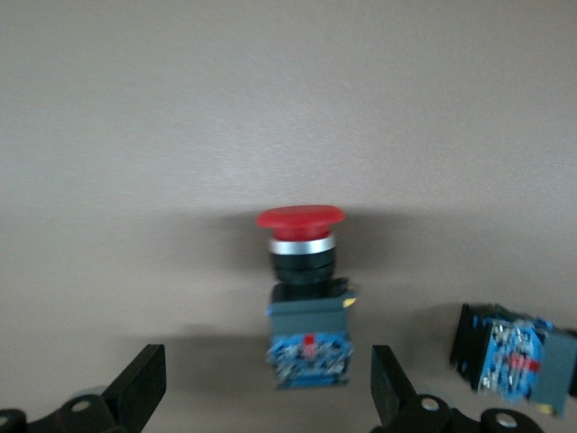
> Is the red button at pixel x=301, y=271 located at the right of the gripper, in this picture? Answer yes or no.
yes
